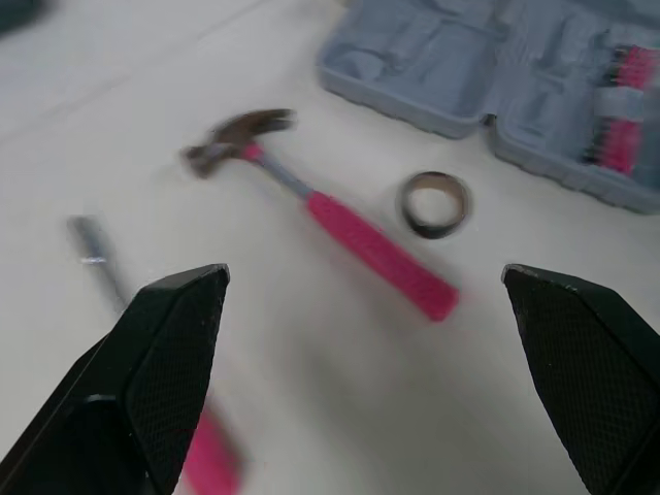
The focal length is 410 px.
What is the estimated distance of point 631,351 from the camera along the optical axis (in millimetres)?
61

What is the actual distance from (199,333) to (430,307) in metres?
0.147

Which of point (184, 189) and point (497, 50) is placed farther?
point (497, 50)

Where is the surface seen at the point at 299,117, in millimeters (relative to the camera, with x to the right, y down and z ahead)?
(-23, -89, 280)

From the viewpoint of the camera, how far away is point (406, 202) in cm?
24.9

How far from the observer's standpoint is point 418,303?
21.2cm

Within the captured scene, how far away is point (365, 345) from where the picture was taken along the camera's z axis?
21.0 centimetres

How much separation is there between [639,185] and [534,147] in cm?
6.5

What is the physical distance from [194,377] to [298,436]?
129 millimetres

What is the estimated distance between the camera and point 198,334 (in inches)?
3.16

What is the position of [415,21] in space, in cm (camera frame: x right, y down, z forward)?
(6.6, -18.0, 32.1)

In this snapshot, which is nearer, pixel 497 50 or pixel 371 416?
pixel 371 416

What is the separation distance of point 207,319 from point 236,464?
127 mm

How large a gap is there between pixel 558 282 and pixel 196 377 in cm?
7.5

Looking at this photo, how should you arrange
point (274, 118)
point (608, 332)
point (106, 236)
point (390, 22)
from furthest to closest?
point (390, 22), point (274, 118), point (106, 236), point (608, 332)

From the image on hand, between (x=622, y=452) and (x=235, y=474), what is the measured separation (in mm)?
161

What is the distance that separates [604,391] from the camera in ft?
0.214

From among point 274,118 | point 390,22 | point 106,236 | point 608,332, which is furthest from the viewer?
point 390,22

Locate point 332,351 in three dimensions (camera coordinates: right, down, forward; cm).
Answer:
(0.0, 5.4, 20.8)

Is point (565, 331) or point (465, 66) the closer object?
point (565, 331)

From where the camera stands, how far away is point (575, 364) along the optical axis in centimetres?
7.3

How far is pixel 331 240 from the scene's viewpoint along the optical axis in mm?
236

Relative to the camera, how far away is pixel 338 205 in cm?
23.2
